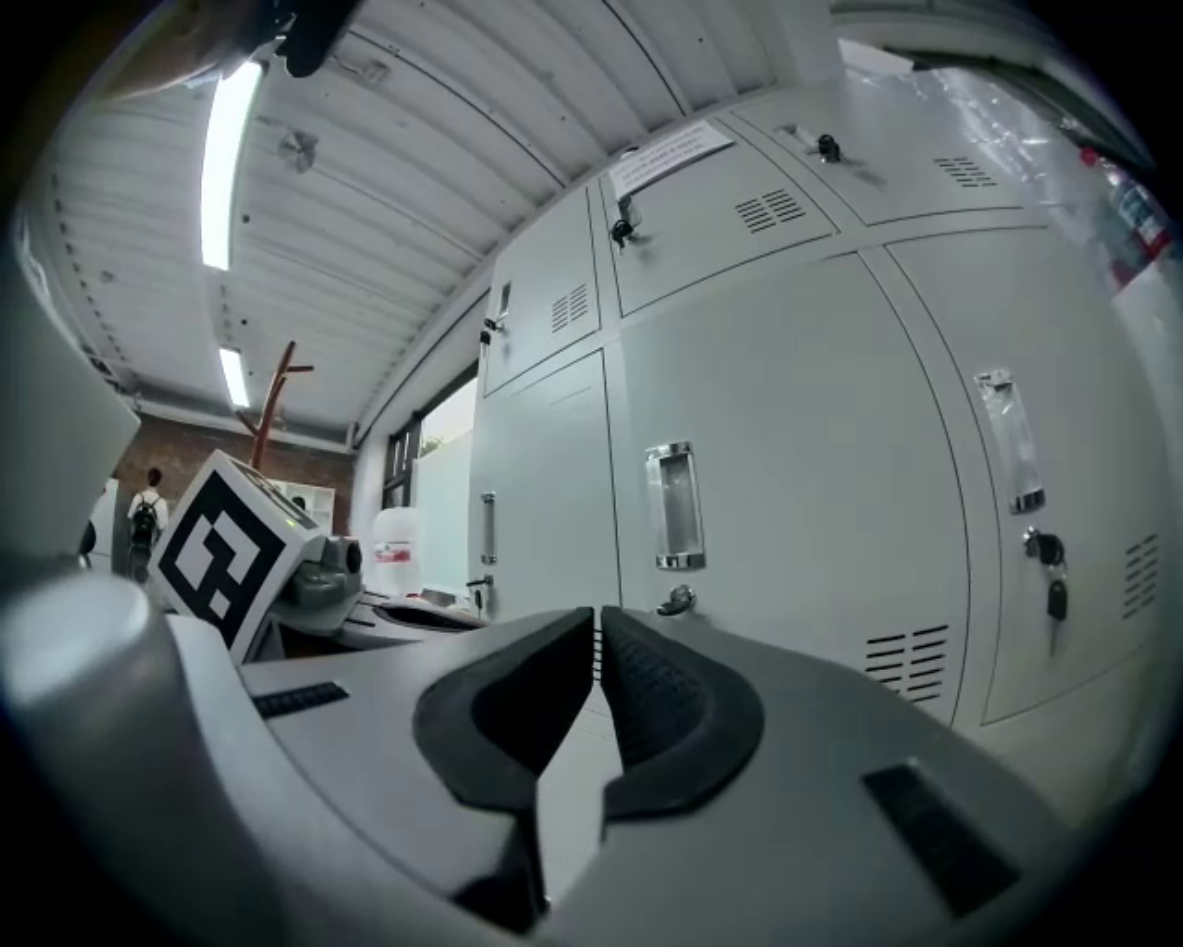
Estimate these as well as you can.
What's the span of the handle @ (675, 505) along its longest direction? 0.110 meters
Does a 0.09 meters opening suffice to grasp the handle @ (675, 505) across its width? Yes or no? yes
